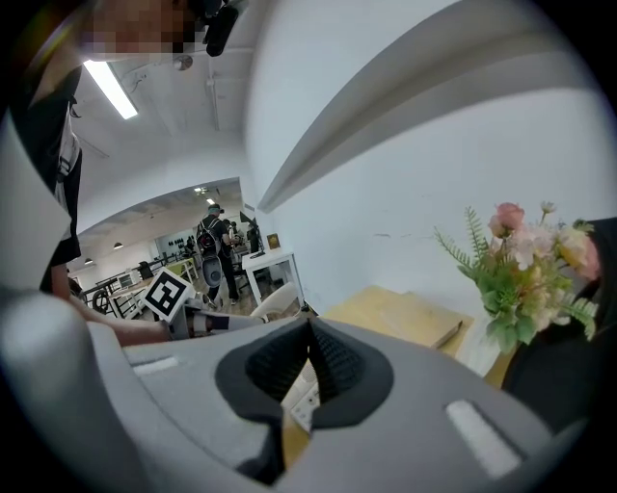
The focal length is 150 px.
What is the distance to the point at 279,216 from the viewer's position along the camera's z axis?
194.1cm

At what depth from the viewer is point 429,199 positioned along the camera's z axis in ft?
1.187

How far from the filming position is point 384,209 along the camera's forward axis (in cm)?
52.6

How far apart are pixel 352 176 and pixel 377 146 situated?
0.181 m

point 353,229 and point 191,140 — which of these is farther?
point 191,140

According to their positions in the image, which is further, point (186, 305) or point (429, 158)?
point (429, 158)

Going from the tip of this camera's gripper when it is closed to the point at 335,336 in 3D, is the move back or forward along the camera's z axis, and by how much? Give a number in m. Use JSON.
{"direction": "back", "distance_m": 0.025}

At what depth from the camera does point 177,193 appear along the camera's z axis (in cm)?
215.1

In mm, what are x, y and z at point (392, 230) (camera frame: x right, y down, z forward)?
(326, -56, 517)

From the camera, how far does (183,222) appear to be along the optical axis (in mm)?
4155

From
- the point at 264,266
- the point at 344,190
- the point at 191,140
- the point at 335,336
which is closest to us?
the point at 335,336

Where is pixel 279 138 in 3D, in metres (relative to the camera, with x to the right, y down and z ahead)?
(-0.195, -0.706, 0.827)

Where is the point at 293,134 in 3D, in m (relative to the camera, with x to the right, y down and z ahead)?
(-0.078, -0.573, 0.646)

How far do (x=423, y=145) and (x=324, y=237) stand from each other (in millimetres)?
771

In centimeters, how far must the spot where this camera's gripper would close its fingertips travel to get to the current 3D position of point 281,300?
15.4

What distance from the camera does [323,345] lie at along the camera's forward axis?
89 mm

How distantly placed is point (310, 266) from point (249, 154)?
84.70 inches

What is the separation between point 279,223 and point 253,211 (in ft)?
3.470

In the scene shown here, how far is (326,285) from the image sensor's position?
1186 mm

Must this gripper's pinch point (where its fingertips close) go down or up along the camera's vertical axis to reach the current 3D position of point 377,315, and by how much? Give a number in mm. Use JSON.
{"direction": "down", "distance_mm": 204}

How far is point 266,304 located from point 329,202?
73.1cm

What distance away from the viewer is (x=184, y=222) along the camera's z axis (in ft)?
13.670

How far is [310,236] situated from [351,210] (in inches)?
21.98

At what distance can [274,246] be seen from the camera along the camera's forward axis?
2.368m

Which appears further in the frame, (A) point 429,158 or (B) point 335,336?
(A) point 429,158

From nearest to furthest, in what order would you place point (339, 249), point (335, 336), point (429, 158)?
point (335, 336) → point (429, 158) → point (339, 249)

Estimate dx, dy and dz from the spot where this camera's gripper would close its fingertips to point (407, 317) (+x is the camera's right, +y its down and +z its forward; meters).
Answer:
(0.305, 0.166, 0.259)
